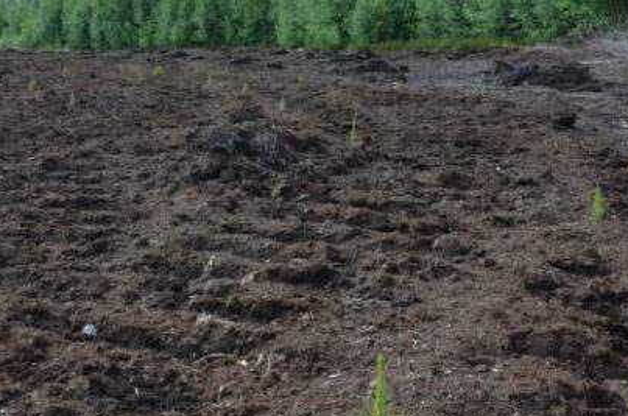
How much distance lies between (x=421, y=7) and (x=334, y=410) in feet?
72.9

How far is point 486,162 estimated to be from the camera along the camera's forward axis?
6051 mm

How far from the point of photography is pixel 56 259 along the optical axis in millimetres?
3746

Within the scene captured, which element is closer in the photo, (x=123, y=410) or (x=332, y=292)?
(x=123, y=410)

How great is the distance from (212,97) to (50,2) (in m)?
39.5

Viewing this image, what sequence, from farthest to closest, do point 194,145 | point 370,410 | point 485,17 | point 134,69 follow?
point 485,17 → point 134,69 → point 194,145 → point 370,410

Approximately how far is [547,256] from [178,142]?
10.9ft

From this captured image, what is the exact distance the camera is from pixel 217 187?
4.95m

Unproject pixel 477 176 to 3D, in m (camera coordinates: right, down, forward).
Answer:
(1.17, -0.22, 5.66)

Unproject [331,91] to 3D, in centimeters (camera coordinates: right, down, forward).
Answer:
(20, -151, 995)

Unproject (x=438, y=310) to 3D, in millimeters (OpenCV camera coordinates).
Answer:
(518, 435, 3258)

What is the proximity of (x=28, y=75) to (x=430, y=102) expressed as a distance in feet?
21.9

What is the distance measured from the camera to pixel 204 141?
18.7ft

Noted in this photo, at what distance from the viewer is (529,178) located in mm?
5484

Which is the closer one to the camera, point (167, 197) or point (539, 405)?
point (539, 405)

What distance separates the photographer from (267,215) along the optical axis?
4.51 metres

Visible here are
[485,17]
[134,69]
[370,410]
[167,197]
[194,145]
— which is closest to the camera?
[370,410]

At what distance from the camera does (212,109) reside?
8.13 meters

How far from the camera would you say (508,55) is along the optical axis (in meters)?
16.4

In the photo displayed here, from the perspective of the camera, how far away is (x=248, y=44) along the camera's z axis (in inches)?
1285

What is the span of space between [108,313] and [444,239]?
74.5 inches

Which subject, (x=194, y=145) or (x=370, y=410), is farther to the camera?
(x=194, y=145)

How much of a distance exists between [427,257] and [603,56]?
12588 mm
